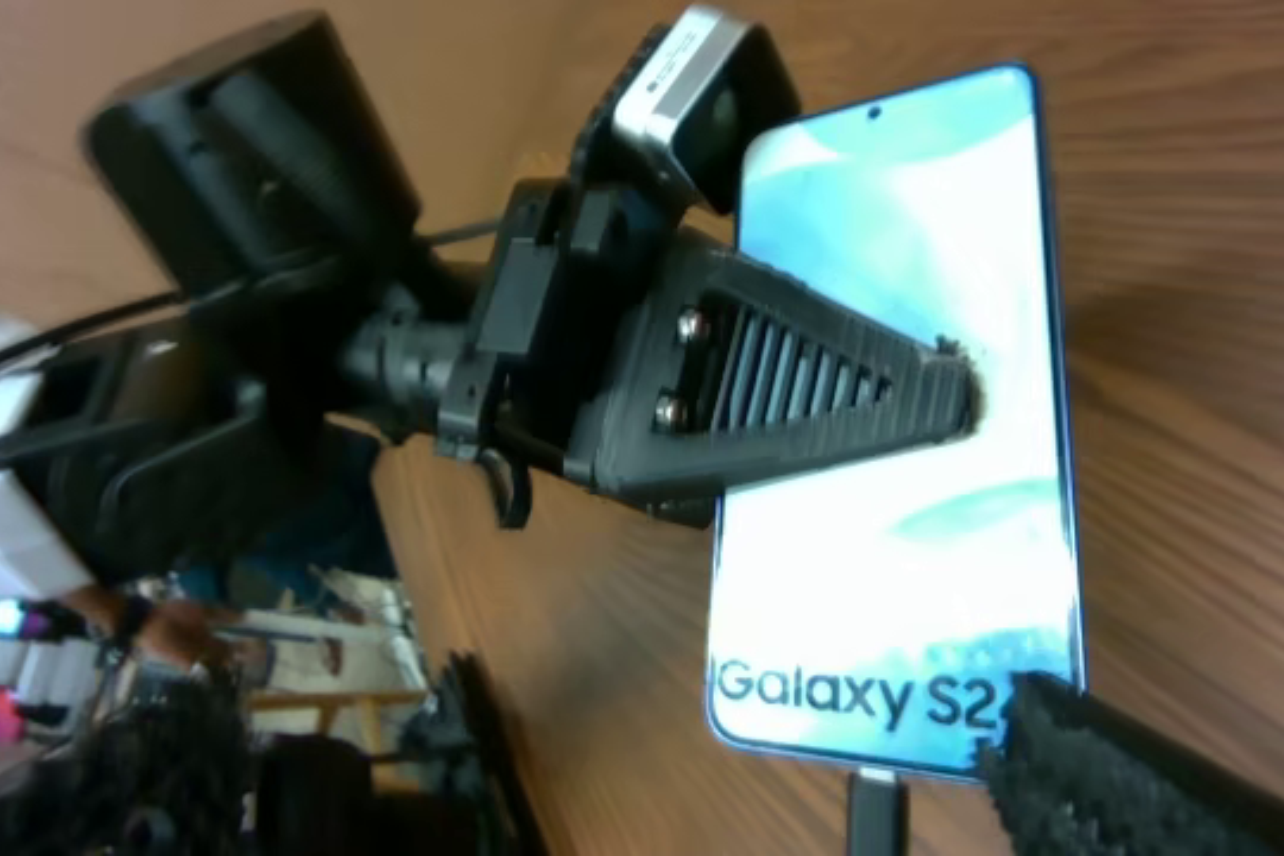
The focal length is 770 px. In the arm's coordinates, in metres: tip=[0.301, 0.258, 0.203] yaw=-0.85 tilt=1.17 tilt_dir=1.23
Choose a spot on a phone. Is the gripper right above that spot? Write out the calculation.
Phone: at (897, 567)
Going straight down, the gripper lands at: (948, 753)
Offset right in the picture ≈ -0.001 m
Offset up in the picture ≈ 0.034 m
Picture right, in the arm's axes = (cos(yaw), sin(yaw)) = (cos(-0.85), sin(-0.85)) = (0.660, -0.751)
Picture up, in the arm's axes = (-sin(yaw), cos(yaw)) = (0.751, 0.660)
Move = offset right · picture right + offset up · picture up = -0.001 · (0.660, -0.751) + 0.034 · (0.751, 0.660) = (0.025, 0.023) m
Goal = tip + move = (0.301, 0.258) + (0.025, 0.023) = (0.326, 0.281) m
Distance to move = √(0.025² + 0.023²) = 0.034 m
Lined up (within 0.02 m)? 0.034 ≥ 0.02, so no
